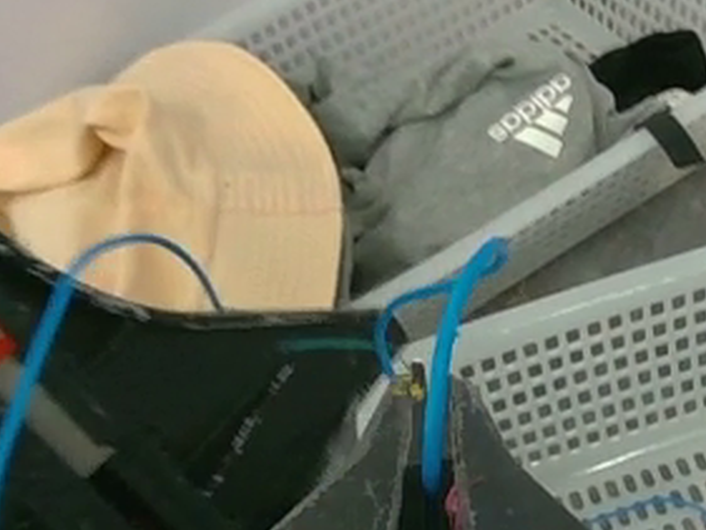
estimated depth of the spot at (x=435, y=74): 23 inches
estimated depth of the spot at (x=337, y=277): 18 inches
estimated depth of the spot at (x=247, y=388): 10 inches
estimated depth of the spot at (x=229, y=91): 21 inches
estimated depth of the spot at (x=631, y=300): 17 inches
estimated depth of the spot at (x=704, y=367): 19 inches
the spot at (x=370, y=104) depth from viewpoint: 23 inches
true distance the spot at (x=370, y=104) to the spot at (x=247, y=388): 14 inches
